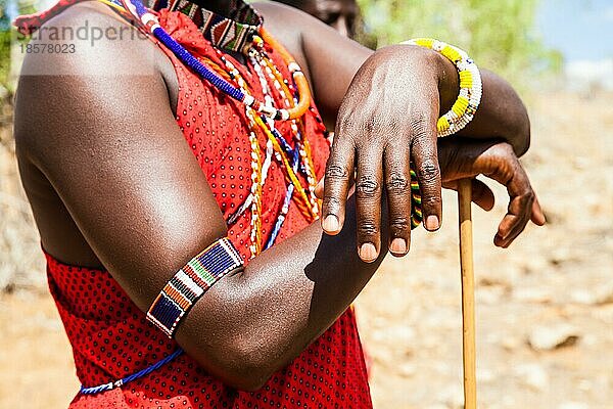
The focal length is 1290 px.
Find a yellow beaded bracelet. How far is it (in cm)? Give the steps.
Location: (466, 86)
Edge pixels: (445, 43), (466, 125)
Span in the image = sqrt((466 - 445)^2 + (125 - 43)^2) = 85 px
Real span: about 7.3 cm
Depth = focal length * real span / span in the image = 1290 * 7.3 / 85 = 110.8 cm
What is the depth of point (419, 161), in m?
0.96
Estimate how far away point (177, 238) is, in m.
0.99
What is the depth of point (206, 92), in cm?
109.5
